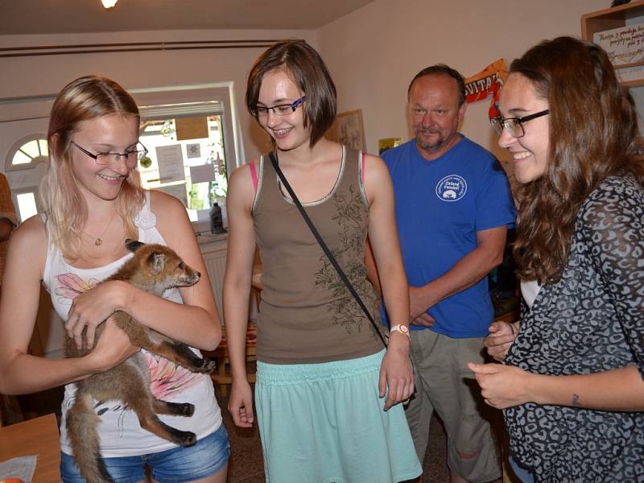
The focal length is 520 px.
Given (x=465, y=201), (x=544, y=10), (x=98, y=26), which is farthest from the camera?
(x=98, y=26)

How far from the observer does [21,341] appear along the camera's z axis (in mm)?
1293

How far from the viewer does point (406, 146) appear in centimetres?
260

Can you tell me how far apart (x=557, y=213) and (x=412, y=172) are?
4.29 feet

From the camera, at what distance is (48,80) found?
4918mm

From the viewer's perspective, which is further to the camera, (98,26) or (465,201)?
(98,26)

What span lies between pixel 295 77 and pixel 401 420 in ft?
3.60

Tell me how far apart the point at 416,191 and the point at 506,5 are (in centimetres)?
230

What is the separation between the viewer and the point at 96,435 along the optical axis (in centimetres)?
131

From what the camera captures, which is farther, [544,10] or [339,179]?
[544,10]

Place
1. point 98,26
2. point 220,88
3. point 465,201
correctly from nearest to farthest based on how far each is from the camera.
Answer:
point 465,201 < point 98,26 < point 220,88

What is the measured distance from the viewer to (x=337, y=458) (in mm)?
1634

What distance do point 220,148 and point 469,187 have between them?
4.30 metres

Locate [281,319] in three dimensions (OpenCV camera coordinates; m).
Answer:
(-0.13, 0.24, 1.61)

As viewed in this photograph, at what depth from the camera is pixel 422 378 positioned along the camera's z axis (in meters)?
2.43

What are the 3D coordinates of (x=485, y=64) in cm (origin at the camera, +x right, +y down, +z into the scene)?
(129, -140, 410)

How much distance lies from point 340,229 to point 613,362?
0.78m

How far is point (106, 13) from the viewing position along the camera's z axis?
4430 mm

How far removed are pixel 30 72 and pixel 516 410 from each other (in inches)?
204

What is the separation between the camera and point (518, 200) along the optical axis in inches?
56.9

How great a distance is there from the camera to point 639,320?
0.99 meters

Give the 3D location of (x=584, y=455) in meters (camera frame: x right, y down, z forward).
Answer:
(0.61, 0.49, 1.20)

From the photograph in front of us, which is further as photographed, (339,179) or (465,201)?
(465,201)
